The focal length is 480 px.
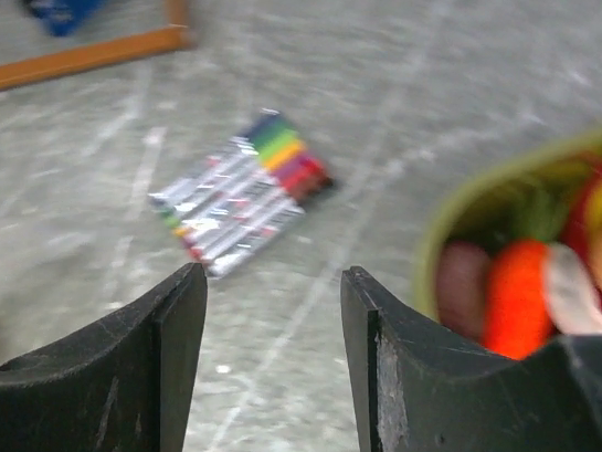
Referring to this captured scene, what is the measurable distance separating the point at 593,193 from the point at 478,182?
0.482 feet

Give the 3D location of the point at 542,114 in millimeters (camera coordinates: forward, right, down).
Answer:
(462, 232, -108)

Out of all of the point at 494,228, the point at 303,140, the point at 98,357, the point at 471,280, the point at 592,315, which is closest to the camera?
the point at 98,357

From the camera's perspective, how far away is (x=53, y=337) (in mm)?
414

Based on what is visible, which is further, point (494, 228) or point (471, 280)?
point (494, 228)

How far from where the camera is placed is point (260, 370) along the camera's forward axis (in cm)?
40.3

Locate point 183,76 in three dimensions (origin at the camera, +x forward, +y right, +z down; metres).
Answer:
(0.482, -0.120, -0.152)

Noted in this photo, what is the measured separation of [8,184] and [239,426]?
31.6 centimetres

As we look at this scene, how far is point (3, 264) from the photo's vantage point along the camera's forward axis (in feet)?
1.419

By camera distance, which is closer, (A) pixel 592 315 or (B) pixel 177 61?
(A) pixel 592 315

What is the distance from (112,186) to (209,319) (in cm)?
16.0

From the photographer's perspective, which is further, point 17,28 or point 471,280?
point 17,28

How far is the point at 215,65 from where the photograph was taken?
48.5 centimetres

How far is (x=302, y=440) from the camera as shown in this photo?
0.388 meters

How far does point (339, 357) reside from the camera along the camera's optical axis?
1.329 ft

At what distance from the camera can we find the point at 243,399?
39.7cm

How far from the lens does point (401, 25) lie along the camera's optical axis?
0.493 meters

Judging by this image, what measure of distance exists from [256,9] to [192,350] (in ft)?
1.497

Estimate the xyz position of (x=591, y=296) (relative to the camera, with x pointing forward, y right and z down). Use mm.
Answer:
(305, 183, 44)

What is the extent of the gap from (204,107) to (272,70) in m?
0.078

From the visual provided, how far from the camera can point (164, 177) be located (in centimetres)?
45.3

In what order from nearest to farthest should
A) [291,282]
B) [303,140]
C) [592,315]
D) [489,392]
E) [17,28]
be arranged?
[489,392] → [592,315] → [291,282] → [303,140] → [17,28]

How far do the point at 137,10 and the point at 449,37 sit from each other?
1.076 feet
